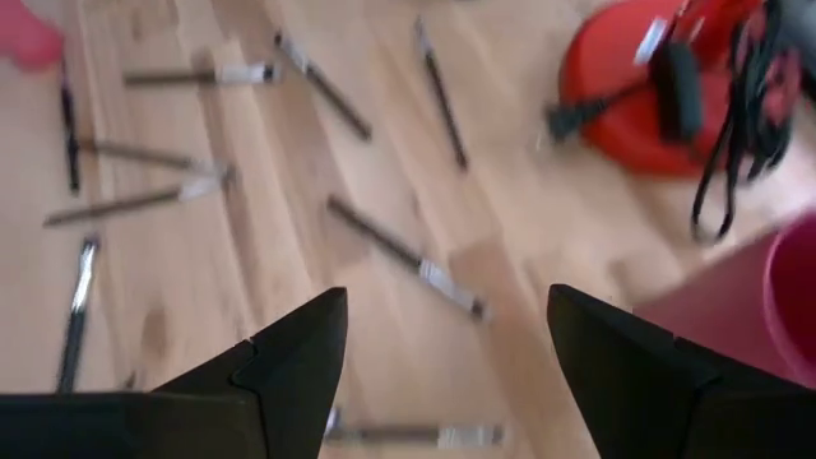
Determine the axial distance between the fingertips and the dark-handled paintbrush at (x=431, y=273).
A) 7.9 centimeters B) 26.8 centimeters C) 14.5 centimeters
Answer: C) 14.5 centimeters
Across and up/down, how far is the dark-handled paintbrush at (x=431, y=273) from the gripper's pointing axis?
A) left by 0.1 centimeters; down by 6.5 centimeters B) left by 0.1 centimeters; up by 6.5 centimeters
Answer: A) left by 0.1 centimeters; down by 6.5 centimeters
